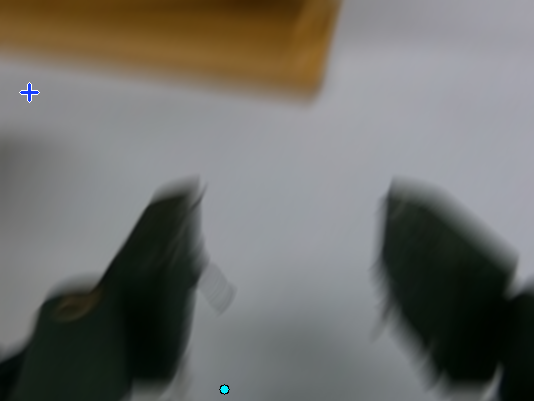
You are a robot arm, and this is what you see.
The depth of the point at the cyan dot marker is 0.132 metres.
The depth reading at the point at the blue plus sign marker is 0.215 metres.
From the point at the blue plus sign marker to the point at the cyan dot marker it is 0.170 metres.
